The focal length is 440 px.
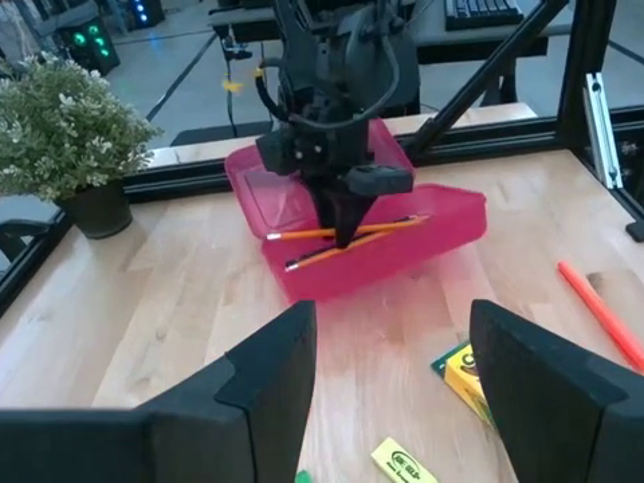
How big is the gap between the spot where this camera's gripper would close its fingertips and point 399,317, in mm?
311

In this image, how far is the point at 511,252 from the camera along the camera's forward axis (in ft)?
1.477

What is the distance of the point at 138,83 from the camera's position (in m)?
3.917

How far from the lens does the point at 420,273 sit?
45.1 cm

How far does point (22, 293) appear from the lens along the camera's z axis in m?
0.540

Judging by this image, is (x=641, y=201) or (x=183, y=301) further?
(x=641, y=201)

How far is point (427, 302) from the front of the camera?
417mm

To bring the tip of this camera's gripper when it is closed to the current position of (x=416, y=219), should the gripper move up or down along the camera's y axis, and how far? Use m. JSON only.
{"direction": "up", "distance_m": 0.042}

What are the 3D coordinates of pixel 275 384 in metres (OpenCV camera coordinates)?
(-0.008, 0.024, 0.072)

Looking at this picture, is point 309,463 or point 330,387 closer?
point 309,463

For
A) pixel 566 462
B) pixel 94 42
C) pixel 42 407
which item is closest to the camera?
pixel 566 462

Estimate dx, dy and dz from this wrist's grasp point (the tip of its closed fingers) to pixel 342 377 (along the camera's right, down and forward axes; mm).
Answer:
(-1, 96, 260)

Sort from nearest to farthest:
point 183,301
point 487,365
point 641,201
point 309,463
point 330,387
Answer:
point 487,365 < point 309,463 < point 330,387 < point 183,301 < point 641,201

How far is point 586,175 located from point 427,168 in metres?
0.208

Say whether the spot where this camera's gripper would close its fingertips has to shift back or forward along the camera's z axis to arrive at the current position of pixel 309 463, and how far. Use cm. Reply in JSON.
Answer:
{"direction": "forward", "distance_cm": 20.8}

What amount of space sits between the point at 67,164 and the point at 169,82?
3.699 meters

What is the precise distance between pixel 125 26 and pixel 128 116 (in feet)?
17.764

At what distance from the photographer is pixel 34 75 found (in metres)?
0.494

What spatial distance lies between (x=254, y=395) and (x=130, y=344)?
1.400 ft

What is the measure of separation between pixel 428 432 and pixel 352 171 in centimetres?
21.8

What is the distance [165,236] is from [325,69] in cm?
33.4

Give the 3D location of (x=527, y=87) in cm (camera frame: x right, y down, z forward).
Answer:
(119.7, -89.3, 243.0)

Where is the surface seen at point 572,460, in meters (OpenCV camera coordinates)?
(0.038, 0.034, 0.063)

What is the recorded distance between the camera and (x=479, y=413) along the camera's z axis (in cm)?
31.4

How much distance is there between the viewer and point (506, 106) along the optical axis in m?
0.722

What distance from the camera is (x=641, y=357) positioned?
313mm

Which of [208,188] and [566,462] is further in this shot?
[208,188]
